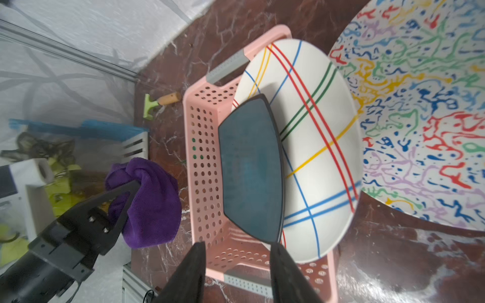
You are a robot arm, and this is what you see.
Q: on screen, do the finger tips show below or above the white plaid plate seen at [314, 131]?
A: Below.
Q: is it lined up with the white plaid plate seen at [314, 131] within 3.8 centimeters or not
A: No.
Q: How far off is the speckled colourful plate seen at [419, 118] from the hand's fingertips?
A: 22.8 centimeters.
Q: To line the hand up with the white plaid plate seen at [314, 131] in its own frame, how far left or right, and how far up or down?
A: Right 6.8 centimeters; up 3.2 centimeters.
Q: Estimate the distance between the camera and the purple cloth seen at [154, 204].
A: 25.2 centimeters.
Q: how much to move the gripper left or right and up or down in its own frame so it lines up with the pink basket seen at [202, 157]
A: Left 7.2 centimeters; down 6.2 centimeters.
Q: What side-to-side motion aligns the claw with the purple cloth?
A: Left 12.8 centimeters.
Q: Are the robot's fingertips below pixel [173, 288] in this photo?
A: No.
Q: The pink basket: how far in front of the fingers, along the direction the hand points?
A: 21.7 centimeters.
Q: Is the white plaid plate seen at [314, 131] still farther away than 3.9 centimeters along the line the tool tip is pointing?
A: Yes.
